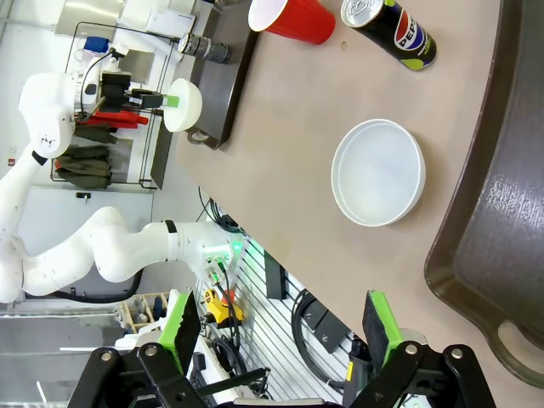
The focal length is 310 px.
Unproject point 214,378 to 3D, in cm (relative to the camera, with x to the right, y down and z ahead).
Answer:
(-19.6, 53.4, 87.4)

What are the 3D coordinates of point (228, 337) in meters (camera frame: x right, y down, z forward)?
(-0.144, 0.381, 0.871)

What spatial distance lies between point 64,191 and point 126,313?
1786 mm

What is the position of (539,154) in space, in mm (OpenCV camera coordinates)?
(238, -52, 204)

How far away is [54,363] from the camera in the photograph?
8.438ft

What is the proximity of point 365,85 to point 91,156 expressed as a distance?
12.694ft

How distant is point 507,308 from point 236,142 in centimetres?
54.6

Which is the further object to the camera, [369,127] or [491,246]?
[369,127]

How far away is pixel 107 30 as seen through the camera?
9.432 feet

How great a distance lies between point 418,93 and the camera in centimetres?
30.9

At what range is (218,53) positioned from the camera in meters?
0.626

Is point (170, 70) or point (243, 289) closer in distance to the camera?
point (243, 289)

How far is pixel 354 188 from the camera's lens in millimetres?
359

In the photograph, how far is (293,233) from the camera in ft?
1.570

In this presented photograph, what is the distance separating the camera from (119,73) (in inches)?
20.78

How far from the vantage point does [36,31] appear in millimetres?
2388

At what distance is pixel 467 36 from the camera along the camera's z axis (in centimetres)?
25.3

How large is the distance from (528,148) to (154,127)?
407.0 centimetres

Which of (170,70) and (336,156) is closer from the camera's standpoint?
(336,156)

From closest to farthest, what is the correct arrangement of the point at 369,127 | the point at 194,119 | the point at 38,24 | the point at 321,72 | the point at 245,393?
1. the point at 369,127
2. the point at 321,72
3. the point at 194,119
4. the point at 245,393
5. the point at 38,24

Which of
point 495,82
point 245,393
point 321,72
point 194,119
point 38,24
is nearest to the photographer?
point 495,82

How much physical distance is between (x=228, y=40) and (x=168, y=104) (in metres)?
0.216

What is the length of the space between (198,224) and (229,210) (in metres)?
0.269
